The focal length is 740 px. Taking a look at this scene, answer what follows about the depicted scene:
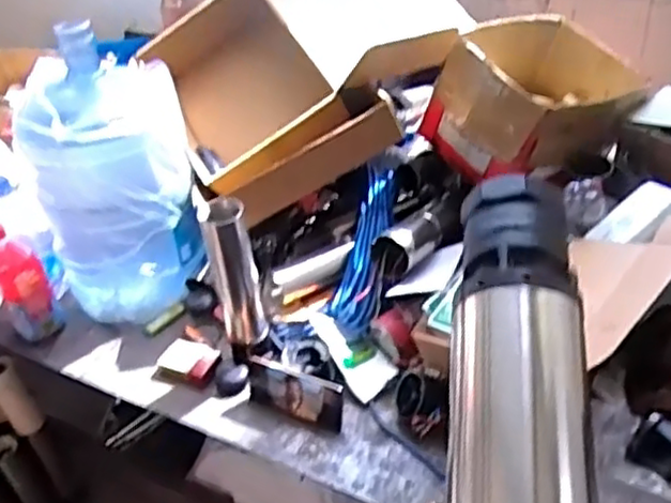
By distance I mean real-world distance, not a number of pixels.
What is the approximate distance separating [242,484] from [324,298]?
0.50 metres

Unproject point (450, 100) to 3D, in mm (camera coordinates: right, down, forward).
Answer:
(198, -262, 1270)

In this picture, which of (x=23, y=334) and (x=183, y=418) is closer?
(x=183, y=418)

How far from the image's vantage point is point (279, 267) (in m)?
1.30

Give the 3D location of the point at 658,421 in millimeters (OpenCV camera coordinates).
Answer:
(368, 193, 826)

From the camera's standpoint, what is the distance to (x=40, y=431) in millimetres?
1651

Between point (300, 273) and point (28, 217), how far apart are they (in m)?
0.54

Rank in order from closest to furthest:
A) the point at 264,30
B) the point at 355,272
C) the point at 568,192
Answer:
the point at 568,192 < the point at 355,272 < the point at 264,30

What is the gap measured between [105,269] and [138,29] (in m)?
1.31

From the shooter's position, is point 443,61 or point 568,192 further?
point 443,61

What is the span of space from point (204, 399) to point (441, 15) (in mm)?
868

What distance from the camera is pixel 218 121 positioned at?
1593 millimetres

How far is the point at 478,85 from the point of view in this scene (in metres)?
1.21

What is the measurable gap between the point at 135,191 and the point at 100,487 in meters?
0.92

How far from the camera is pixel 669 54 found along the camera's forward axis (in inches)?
61.29

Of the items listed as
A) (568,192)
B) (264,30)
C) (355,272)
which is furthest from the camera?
(264,30)

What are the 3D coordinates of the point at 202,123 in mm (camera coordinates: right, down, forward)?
(-282, -272, 1585)

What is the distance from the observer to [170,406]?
47.05 inches

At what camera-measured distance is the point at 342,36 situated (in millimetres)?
1372

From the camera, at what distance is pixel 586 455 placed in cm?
31.0

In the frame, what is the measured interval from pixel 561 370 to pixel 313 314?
0.94 m

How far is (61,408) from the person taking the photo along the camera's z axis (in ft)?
6.46
